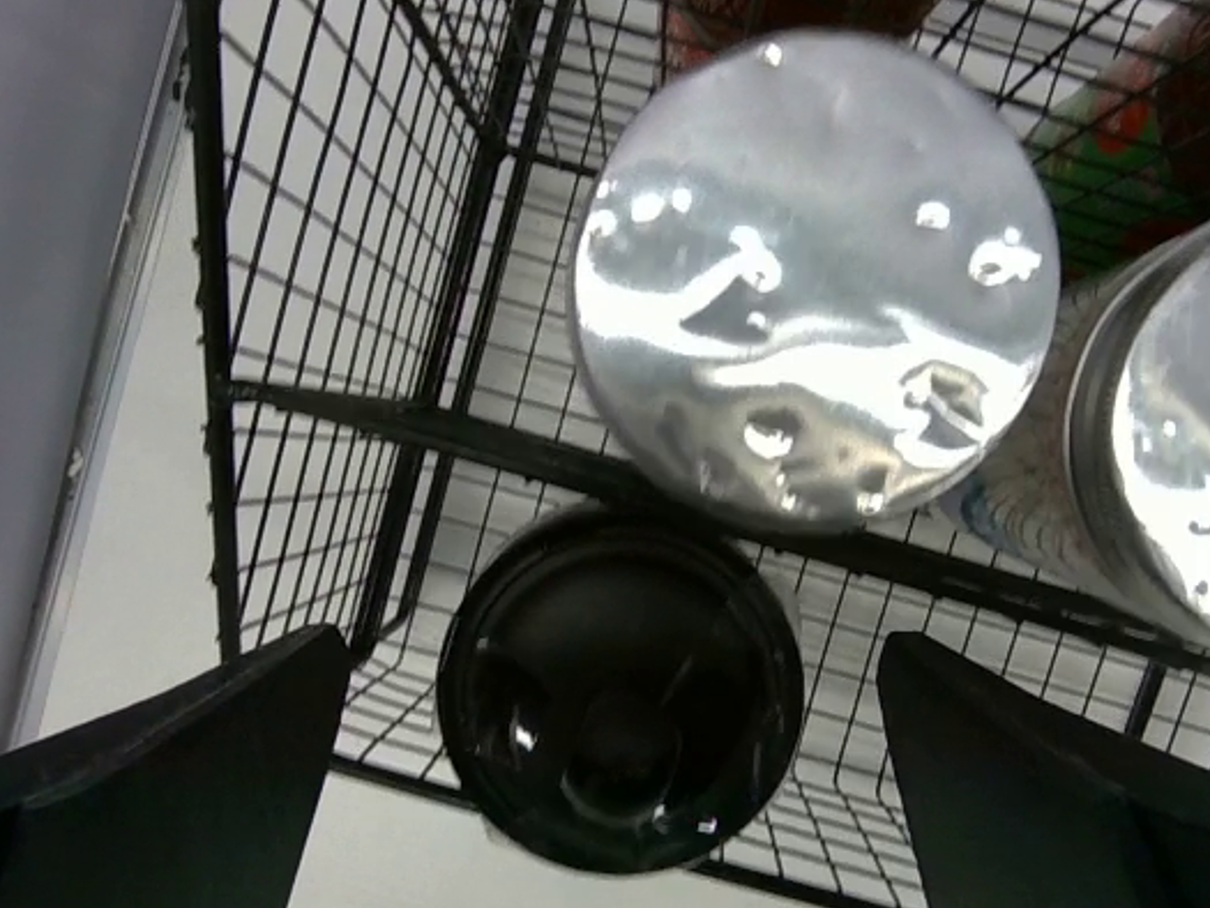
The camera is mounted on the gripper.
Between the silver lids and the black-lidded jar, the one that lies farther from the camera is the black-lidded jar.
For the black-lidded jar, the width is 6.1 centimetres.
